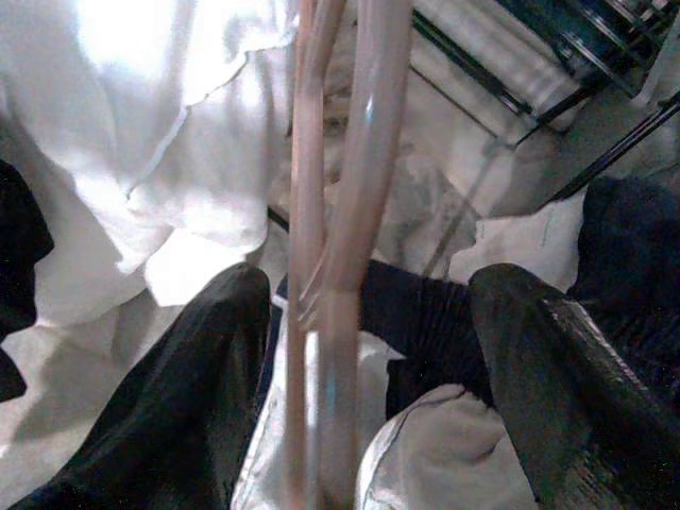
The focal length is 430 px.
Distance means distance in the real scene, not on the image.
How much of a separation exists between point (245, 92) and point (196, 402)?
0.280 m

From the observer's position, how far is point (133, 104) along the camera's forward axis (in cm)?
28.1

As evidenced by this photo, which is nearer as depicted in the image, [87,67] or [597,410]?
[597,410]

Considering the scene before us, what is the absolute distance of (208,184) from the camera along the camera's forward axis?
35.7cm

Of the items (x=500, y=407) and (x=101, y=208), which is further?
(x=101, y=208)

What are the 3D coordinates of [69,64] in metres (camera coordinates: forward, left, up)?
(0.257, 0.163, 0.112)

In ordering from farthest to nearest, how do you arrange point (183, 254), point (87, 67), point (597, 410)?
1. point (183, 254)
2. point (87, 67)
3. point (597, 410)

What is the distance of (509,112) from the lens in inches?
44.26

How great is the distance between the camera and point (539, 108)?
110.3 cm

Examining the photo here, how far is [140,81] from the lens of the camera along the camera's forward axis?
271mm

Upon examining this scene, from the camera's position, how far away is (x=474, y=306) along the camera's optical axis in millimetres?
103

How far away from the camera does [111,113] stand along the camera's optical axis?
0.284 metres

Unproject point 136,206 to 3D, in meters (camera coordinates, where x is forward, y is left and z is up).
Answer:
(0.350, 0.167, 0.036)

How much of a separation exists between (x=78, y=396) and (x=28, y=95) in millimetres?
552

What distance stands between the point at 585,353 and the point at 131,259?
49.5 cm

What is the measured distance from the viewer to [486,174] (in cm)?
105.8

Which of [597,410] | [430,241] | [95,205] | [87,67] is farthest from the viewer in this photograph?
[430,241]

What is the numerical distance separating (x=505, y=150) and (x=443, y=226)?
296 millimetres

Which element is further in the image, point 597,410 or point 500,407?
point 500,407

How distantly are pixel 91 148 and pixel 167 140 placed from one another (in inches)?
2.17

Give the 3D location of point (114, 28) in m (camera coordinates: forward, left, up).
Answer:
(0.246, 0.130, 0.128)

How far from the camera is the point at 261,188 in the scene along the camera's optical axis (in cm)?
41.1

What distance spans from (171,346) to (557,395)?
0.200ft
